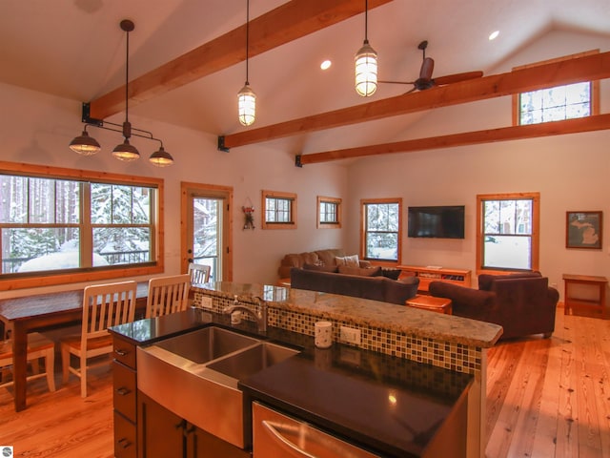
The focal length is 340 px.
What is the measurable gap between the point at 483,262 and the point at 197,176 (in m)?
5.85

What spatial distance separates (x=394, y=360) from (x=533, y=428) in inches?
77.4

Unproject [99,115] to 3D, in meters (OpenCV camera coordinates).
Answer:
(-2.43, -1.34, 4.02)

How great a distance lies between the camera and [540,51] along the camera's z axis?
6363 millimetres

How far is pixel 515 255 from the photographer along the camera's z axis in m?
6.72

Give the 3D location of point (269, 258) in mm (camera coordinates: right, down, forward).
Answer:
(-696, 566, 6602)

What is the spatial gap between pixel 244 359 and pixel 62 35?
11.3 ft

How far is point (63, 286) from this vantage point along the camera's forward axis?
392 centimetres

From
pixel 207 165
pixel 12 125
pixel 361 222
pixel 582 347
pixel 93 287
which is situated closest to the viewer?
pixel 93 287

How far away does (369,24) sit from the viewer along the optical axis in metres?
4.39

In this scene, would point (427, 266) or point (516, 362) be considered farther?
point (427, 266)

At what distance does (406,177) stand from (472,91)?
14.1 feet

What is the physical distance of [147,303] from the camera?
3328 millimetres

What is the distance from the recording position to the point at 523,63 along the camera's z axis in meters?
6.50

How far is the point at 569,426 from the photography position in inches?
103

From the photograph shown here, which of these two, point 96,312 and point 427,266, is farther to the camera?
point 427,266

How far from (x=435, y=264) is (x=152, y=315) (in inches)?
238

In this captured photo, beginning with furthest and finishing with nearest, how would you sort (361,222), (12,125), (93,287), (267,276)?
(361,222) > (267,276) > (12,125) > (93,287)

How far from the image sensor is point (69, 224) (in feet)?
13.1

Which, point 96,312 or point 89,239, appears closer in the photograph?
point 96,312

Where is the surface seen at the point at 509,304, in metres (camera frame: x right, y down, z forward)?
(2.58, 0.96, 4.27)

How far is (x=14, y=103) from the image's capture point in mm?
3568

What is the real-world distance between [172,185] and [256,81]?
1910mm
